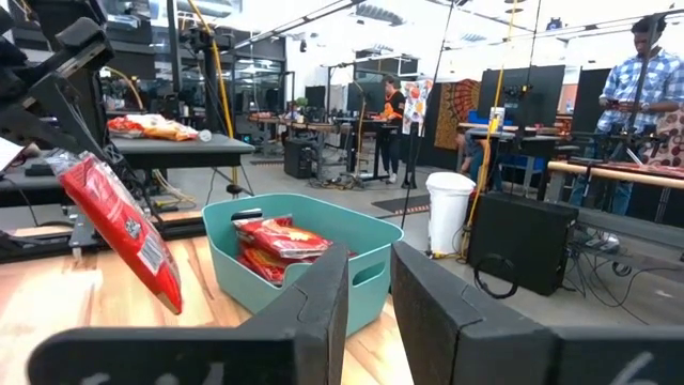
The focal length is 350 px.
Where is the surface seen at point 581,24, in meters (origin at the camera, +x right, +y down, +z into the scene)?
(3.257, -2.281, 4.593)

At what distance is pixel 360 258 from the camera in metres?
0.386

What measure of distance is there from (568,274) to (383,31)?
15.018 feet

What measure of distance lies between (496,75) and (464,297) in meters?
3.247

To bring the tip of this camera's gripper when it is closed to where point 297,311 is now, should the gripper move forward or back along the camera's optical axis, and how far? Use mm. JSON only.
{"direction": "back", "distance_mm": 46}

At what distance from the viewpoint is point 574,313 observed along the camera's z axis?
204.8 centimetres

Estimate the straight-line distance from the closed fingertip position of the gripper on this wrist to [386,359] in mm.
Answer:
331

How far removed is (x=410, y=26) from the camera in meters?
5.612

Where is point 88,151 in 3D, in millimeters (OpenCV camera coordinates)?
(-239, -40, 325)

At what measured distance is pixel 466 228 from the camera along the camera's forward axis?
2.641 m

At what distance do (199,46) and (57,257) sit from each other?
0.958 meters

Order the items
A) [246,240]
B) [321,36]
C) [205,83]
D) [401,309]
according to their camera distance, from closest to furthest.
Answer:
[401,309] < [246,240] < [205,83] < [321,36]

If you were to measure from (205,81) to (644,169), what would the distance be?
2650 millimetres

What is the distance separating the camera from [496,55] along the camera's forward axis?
5276 mm

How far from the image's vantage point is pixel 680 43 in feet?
10.833

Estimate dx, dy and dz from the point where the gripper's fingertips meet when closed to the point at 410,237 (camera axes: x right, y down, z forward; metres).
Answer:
(0.639, 0.382, 3.044)

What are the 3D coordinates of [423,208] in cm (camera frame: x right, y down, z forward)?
(99.8, 16.7, 410.5)

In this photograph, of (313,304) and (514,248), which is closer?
(313,304)

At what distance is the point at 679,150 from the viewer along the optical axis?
9.091 ft

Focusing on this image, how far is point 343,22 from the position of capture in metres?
5.620

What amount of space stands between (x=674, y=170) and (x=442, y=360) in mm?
3011

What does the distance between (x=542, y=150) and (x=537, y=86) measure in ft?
1.609

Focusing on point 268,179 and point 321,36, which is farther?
point 321,36

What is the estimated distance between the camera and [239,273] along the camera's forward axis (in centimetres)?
45.1

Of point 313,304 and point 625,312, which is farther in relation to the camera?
point 625,312

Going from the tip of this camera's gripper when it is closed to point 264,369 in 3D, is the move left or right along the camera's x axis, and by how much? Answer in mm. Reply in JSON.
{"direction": "left", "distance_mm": 18}

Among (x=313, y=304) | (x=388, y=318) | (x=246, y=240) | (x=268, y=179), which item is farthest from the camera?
(x=268, y=179)
